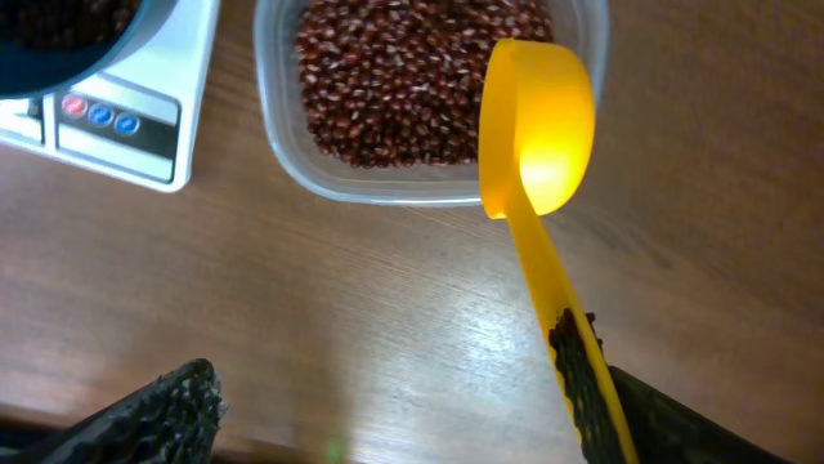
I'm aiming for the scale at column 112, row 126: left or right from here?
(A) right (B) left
(B)

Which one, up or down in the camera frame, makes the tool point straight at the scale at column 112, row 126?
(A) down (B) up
(B)

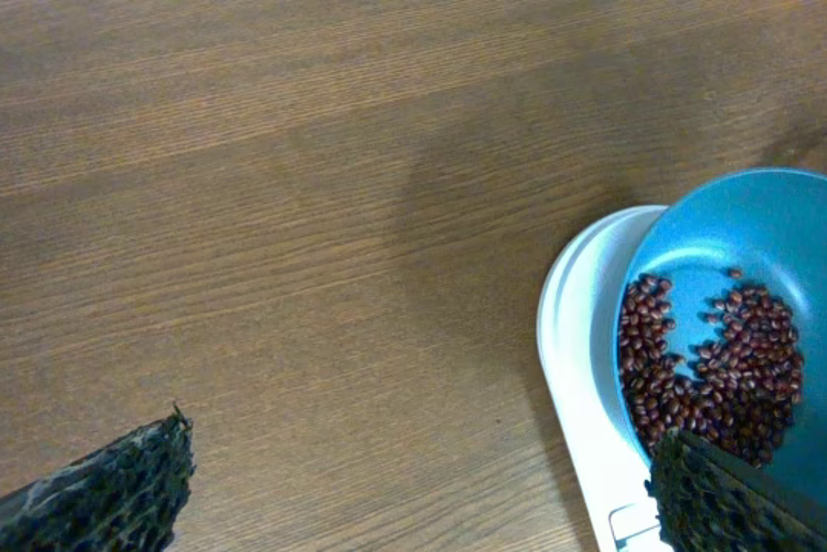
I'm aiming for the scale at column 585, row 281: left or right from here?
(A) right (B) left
(A)

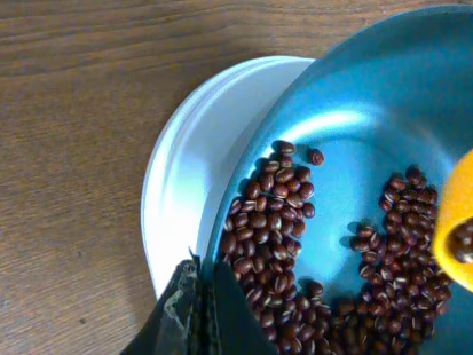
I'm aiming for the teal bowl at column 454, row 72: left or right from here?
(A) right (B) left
(A)

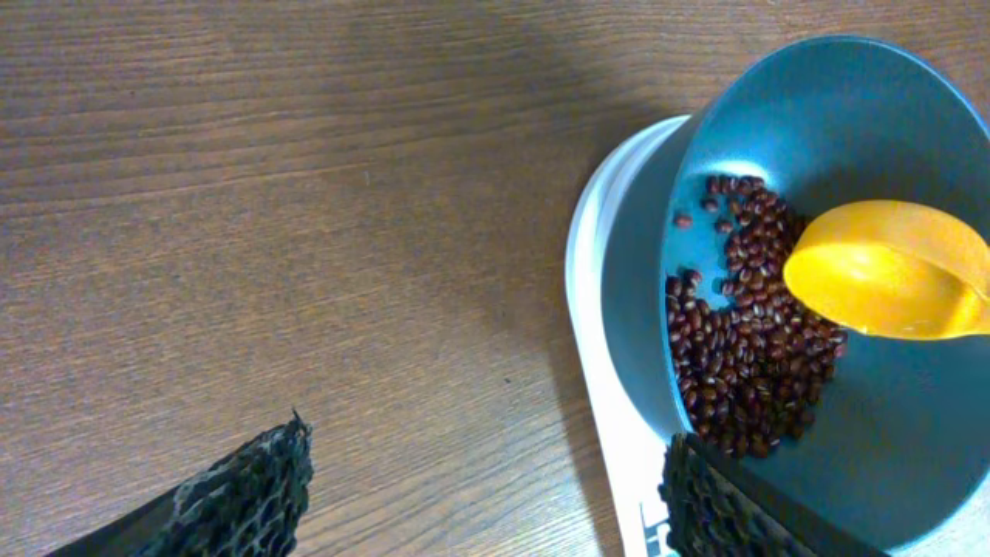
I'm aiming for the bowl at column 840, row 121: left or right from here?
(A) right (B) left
(A)

